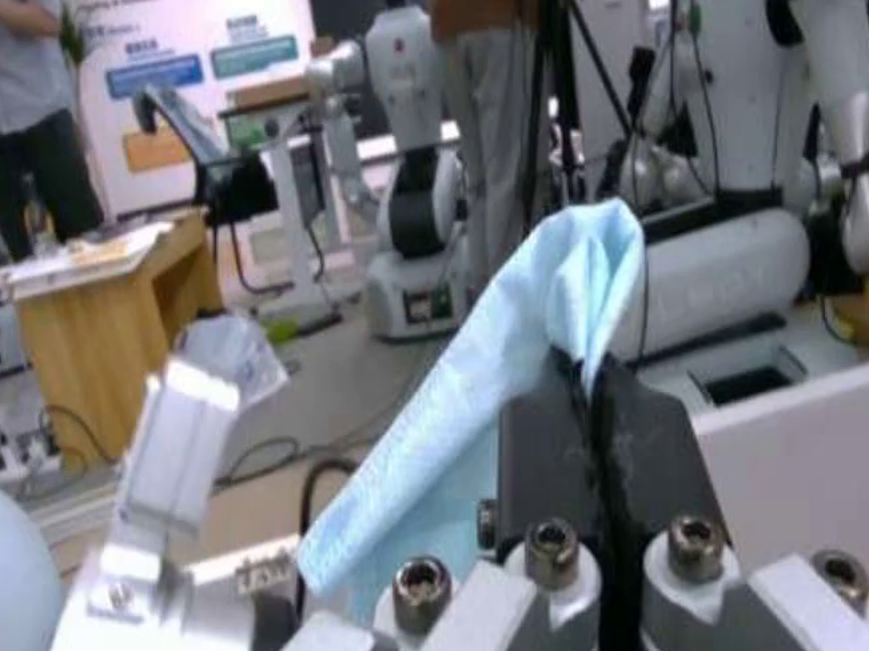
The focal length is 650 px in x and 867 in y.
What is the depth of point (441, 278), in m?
2.161
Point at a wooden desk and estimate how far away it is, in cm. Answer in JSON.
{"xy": [114, 303], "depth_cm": 171.3}
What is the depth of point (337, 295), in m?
2.704
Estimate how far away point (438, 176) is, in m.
2.164
